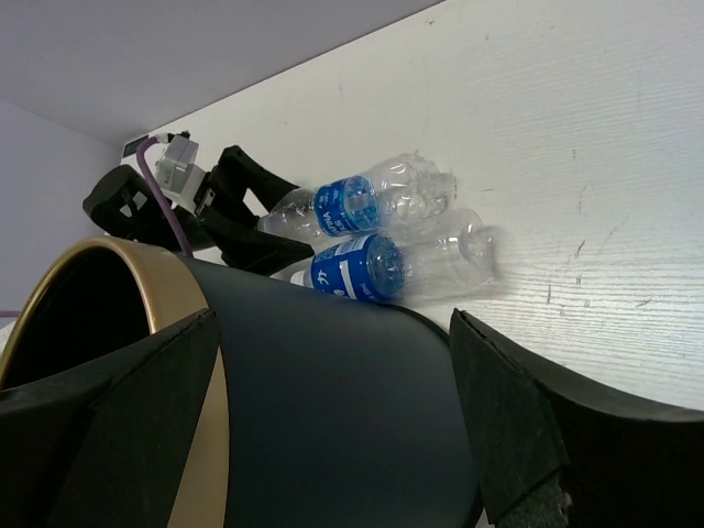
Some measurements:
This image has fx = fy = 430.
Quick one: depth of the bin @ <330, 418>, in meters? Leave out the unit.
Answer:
0.191
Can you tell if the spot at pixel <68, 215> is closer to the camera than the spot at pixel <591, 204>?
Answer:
No
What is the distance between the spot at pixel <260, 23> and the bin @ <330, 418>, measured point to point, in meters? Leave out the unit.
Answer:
0.536
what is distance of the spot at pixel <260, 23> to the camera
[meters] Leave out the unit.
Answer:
0.550
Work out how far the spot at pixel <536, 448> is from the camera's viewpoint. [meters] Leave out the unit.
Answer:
0.086
